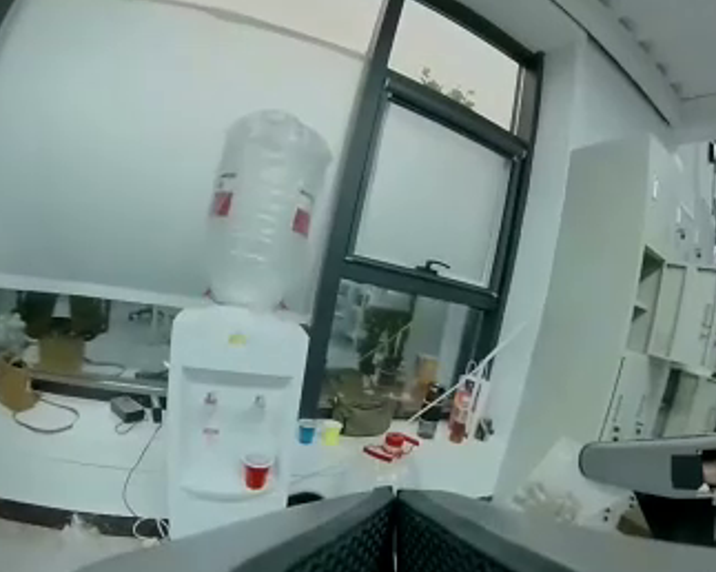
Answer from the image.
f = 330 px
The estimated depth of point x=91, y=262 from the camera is 110.8 cm.
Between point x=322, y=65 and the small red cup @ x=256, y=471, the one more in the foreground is the small red cup @ x=256, y=471.
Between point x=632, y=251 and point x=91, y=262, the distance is 206.7 cm.
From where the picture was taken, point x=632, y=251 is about 107.5 cm away.
